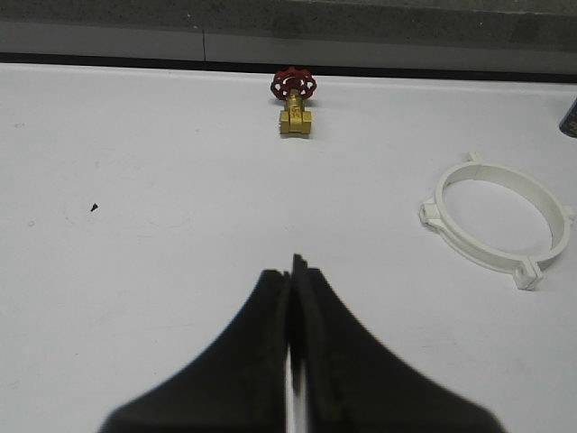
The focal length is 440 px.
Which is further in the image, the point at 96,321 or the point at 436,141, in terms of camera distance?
the point at 436,141

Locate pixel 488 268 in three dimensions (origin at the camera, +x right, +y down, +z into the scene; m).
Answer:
(0.173, 0.063, 0.388)

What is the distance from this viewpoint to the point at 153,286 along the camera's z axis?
355 millimetres

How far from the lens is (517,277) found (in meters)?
0.379

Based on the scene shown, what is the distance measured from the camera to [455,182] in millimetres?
462

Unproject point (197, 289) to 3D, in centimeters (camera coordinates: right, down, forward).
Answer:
(-7.3, 7.4, 35.6)

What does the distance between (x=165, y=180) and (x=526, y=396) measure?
1.147ft

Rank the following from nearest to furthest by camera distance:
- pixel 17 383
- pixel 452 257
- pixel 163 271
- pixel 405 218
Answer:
1. pixel 17 383
2. pixel 163 271
3. pixel 452 257
4. pixel 405 218

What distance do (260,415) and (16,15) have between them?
1.945ft

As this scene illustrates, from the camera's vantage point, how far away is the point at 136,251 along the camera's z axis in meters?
0.376

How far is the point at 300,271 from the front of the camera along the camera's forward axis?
0.121 metres

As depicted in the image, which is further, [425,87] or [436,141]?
[425,87]

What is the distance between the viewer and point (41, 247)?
1.225 feet

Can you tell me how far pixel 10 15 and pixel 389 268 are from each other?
502 millimetres

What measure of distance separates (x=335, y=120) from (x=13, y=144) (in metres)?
0.343

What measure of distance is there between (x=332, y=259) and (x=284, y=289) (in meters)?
0.277

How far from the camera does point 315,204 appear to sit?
42.7 centimetres

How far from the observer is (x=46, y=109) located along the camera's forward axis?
496 millimetres

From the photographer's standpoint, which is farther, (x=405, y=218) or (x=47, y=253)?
(x=405, y=218)

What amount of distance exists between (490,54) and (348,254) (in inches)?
14.15

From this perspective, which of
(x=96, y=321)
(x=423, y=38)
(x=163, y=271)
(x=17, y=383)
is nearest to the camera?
(x=17, y=383)

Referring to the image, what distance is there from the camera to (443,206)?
16.20 inches

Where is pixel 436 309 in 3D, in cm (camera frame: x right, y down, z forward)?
(11.9, 9.1, 35.8)
